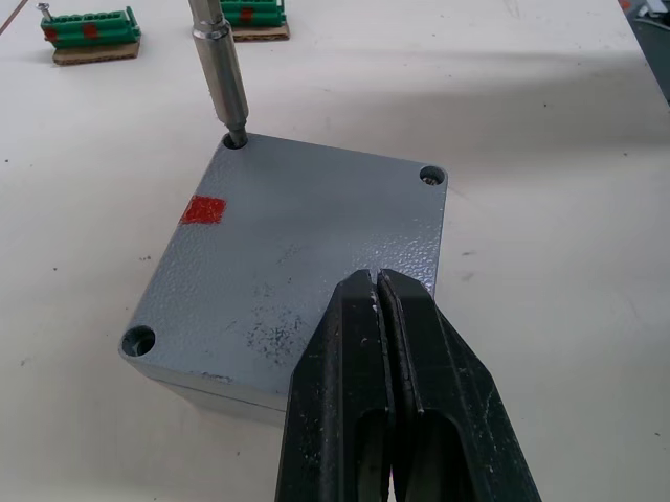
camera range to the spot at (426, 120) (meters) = 0.214
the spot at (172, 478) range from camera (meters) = 0.128
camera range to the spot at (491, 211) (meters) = 0.184
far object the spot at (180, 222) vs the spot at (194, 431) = spot at (194, 431)
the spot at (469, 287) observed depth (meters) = 0.165
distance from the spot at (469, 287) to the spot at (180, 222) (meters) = 0.112
